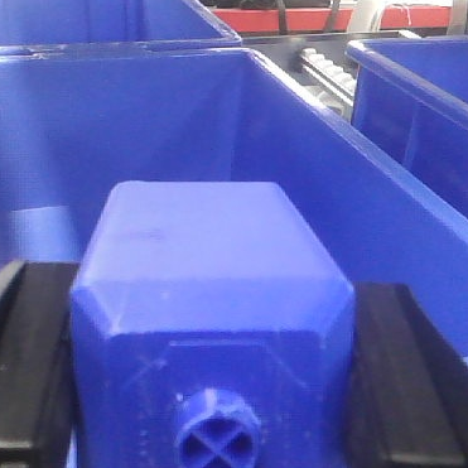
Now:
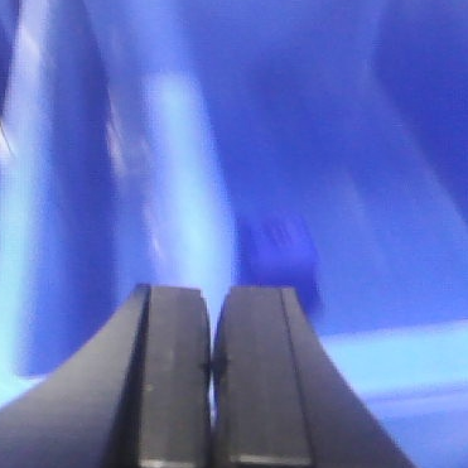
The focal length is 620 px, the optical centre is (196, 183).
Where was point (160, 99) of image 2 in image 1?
[29, 227]
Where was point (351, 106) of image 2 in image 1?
hidden
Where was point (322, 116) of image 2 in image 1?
hidden
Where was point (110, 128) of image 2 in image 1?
out of view
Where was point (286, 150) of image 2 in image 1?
hidden
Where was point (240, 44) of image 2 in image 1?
[107, 171]
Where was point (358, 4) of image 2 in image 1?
[214, 132]
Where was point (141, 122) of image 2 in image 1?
[9, 252]
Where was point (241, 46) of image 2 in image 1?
[108, 173]
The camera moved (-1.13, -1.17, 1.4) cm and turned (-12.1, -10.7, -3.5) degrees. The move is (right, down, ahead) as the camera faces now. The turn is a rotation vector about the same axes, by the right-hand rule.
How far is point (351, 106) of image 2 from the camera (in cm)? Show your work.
Same point in image 1: hidden, so can't triangulate
Depth by eye ≈ 64.7 cm
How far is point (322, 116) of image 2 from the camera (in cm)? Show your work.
Same point in image 1: hidden, so can't triangulate
Depth by eye ≈ 63.5 cm
